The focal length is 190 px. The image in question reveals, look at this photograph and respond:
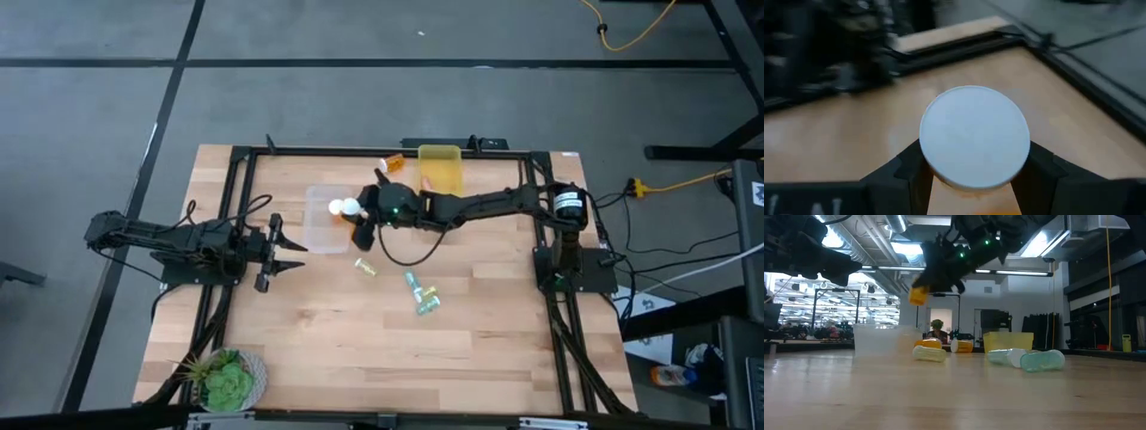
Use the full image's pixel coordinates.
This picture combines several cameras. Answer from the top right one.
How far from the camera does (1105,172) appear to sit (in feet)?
0.788

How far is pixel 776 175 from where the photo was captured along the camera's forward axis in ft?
0.963

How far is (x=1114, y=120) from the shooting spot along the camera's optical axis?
29.7cm

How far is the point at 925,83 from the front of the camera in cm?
40.0

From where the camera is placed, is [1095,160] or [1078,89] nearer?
[1095,160]

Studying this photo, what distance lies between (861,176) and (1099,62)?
207.1 centimetres

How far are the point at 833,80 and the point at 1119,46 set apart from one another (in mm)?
2404

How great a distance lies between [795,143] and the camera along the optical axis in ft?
1.096

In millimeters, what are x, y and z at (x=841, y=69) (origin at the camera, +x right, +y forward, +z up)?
(-250, 425, 84)

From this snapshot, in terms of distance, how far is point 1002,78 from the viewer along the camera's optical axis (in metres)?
0.387

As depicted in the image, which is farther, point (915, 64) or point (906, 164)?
point (915, 64)

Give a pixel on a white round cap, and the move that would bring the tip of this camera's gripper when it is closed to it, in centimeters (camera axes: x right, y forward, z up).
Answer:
[974,137], offset (-0.3, -3.4, 0.7)

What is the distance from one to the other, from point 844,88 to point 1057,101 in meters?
0.404

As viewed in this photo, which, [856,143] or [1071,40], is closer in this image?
[856,143]

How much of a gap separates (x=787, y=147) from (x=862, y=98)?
0.487ft

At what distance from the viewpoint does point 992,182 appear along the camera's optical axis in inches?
2.70

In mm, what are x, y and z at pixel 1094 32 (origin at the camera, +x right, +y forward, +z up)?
(1520, 2055, 806)

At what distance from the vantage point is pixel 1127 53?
175.4 centimetres
